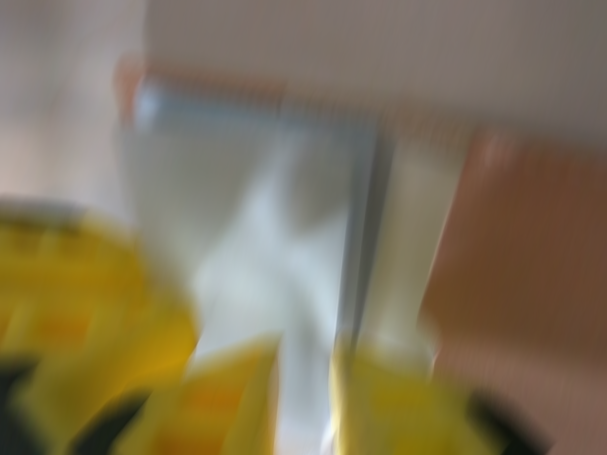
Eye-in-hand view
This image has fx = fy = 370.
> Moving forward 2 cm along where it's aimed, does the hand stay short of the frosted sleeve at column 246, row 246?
no
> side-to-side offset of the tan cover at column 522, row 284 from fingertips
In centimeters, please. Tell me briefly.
Approximately 4.1 cm right.
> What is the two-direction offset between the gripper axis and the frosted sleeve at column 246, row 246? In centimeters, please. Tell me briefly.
That's 1.5 cm left and 2.8 cm up.
